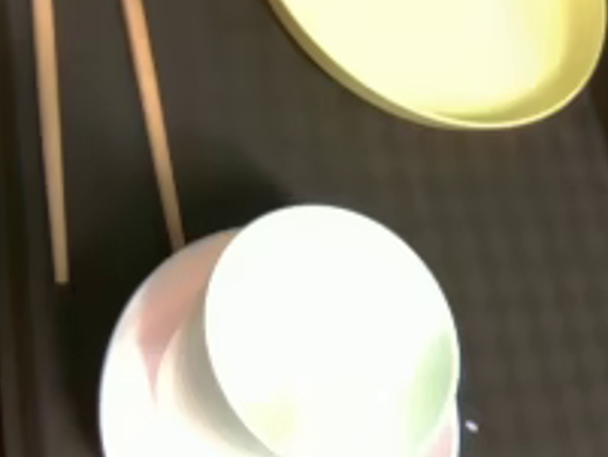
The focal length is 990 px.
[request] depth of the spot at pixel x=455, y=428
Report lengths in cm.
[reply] 35.7 centimeters from the camera.
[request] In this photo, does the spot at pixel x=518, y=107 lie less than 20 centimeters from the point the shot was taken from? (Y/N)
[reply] N.
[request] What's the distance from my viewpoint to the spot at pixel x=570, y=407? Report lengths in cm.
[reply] Around 40.8 centimeters.
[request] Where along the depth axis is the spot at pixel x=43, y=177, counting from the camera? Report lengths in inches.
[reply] 13.4 inches or so.
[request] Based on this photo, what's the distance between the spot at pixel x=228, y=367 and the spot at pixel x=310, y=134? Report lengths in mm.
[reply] I'd say 161 millimeters.
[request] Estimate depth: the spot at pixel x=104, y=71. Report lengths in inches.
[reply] About 14.3 inches.
